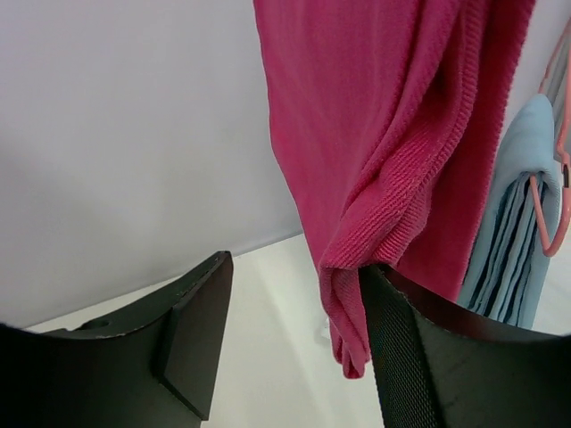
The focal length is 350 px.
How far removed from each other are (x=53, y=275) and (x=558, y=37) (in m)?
1.009

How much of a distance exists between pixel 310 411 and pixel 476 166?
0.402 meters

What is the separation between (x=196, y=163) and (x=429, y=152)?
48.1 cm

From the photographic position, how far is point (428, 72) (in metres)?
0.098

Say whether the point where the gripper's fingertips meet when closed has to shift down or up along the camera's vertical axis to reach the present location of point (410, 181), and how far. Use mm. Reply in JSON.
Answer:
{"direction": "up", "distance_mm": 29}

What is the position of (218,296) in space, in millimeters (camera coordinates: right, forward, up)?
(-26, 125, -29)

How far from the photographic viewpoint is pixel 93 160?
0.489 meters

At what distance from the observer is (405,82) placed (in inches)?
4.12

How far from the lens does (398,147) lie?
11.2 centimetres

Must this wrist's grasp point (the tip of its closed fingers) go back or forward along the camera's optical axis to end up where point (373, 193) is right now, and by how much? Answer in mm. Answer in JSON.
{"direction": "back", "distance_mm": 34}

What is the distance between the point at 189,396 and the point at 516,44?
0.132 metres

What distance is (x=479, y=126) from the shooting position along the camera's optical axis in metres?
0.111

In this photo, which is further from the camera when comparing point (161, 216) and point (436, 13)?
point (161, 216)

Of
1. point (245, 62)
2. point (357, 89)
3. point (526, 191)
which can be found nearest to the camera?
point (357, 89)

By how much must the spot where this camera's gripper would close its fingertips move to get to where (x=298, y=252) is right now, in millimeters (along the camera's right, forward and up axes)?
(14, 489, -51)

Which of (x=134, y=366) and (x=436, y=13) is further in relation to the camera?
(x=436, y=13)

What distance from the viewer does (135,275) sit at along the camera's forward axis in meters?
0.621

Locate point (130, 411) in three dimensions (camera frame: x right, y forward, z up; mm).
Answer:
(-31, 67, -38)

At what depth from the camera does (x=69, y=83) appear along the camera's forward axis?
429 millimetres

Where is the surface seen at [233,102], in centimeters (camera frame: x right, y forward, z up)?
(-8.4, 51.3, 16.4)

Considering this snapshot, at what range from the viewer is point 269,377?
0.464m

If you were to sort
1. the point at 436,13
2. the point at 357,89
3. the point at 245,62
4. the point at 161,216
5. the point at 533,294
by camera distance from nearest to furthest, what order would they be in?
the point at 436,13
the point at 357,89
the point at 533,294
the point at 245,62
the point at 161,216

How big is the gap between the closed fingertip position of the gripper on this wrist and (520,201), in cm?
26.9

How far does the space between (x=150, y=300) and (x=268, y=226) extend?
57.1cm

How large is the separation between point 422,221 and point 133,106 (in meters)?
0.457

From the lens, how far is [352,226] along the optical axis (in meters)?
0.118
